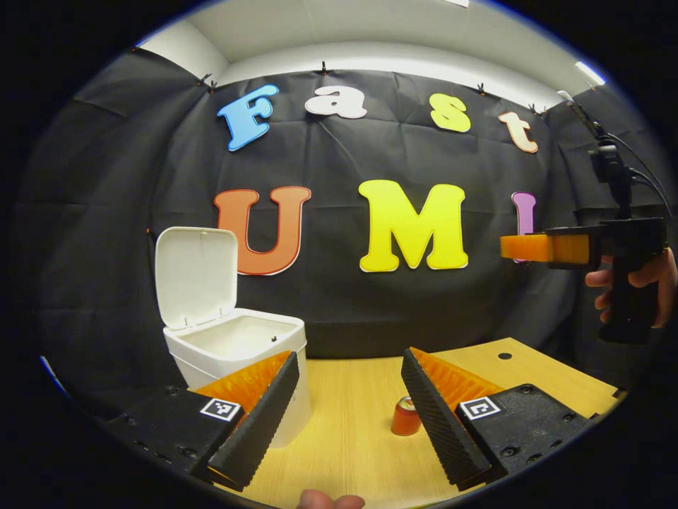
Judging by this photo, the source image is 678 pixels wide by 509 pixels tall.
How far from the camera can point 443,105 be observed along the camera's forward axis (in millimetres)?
683

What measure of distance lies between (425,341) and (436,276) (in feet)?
0.83

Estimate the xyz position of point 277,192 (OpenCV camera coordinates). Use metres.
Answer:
(-0.190, -0.216, 0.656)

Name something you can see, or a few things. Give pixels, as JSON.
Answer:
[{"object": "table", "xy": [357, 437]}]

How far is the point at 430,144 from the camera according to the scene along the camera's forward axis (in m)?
0.67

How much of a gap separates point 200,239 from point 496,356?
94.2 cm

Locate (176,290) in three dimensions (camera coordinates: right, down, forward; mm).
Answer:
(-277, 65, 307)

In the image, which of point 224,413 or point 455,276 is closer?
point 224,413

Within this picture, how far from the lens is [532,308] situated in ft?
2.18

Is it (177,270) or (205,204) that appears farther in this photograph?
(205,204)

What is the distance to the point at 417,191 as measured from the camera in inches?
26.07

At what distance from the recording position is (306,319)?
2.077 feet

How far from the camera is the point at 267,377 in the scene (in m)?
0.10

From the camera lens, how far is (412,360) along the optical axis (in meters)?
0.12

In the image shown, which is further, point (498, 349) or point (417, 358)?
point (498, 349)

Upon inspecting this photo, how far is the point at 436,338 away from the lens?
657 millimetres

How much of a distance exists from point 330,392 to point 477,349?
55.9 cm

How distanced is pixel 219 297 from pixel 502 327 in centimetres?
93.9
